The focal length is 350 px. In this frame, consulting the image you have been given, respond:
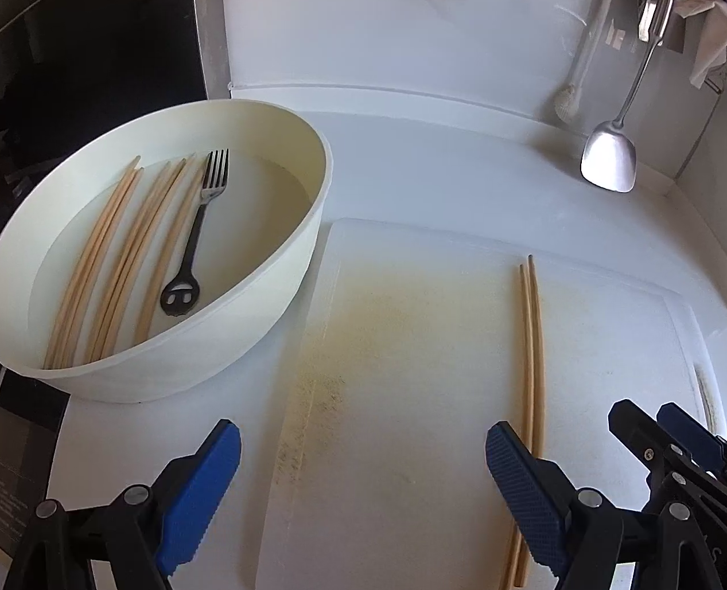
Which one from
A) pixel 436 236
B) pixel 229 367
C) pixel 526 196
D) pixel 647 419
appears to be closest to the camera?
pixel 647 419

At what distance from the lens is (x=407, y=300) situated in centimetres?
23.3

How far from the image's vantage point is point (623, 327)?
0.23 m

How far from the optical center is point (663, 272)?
302mm

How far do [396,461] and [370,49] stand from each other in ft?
1.48

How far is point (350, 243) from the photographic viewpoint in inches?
10.33

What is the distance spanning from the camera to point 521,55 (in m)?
0.35

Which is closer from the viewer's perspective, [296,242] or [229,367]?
[296,242]

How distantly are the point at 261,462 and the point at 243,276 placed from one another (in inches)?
4.62

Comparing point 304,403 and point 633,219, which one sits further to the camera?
point 633,219

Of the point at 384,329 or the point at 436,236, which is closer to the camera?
the point at 384,329

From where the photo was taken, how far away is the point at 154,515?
0.06m

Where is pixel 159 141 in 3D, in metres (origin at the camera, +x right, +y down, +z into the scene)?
(-0.206, -0.163, 0.292)

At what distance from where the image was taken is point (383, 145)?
1.243ft

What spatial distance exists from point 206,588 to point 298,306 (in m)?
0.18

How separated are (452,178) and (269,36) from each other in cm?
30.2

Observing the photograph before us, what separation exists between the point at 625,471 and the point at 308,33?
54.3 cm

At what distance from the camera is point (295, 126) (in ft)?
0.84

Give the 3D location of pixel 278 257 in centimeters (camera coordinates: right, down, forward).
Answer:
(-3.9, -1.8, 15.9)

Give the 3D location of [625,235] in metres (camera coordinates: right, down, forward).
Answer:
(0.311, -0.080, 0.331)

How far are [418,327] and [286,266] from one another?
0.09m

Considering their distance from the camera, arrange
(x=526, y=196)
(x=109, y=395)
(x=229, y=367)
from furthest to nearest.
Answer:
(x=526, y=196) → (x=229, y=367) → (x=109, y=395)

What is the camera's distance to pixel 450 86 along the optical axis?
40.3 cm
